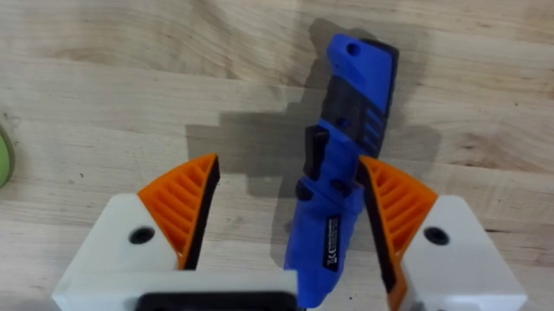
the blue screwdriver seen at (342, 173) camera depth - 8.0 in
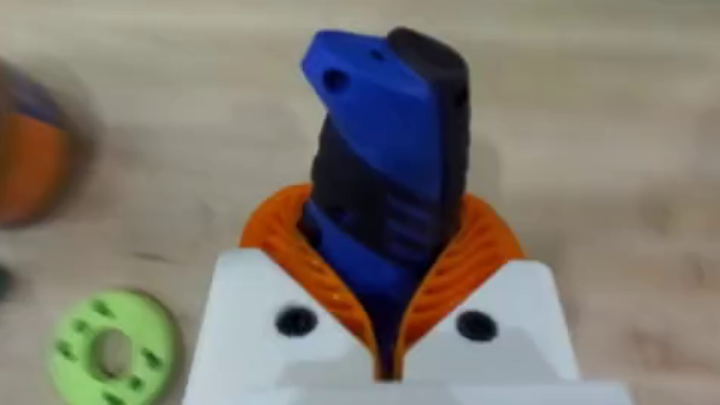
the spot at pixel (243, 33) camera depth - 18.4 in
